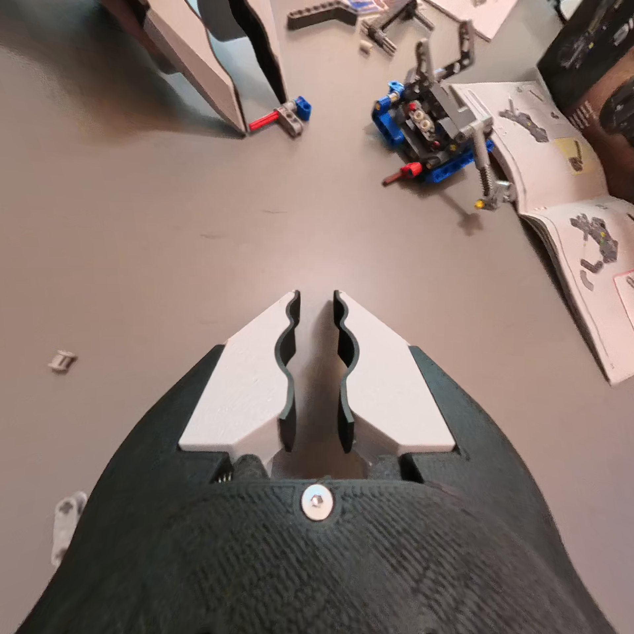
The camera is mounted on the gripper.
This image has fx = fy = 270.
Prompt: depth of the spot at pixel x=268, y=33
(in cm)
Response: 16.3

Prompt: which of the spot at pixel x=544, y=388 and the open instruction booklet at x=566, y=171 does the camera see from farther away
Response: open instruction booklet at x=566, y=171

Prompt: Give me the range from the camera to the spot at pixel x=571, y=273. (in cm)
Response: 18.9

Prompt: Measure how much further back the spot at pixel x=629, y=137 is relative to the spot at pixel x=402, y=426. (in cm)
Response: 13.9

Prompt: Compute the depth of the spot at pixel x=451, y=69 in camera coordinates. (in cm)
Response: 17.8

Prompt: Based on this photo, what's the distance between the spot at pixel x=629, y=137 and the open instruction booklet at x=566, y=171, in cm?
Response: 4.4

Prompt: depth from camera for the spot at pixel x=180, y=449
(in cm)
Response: 6.2

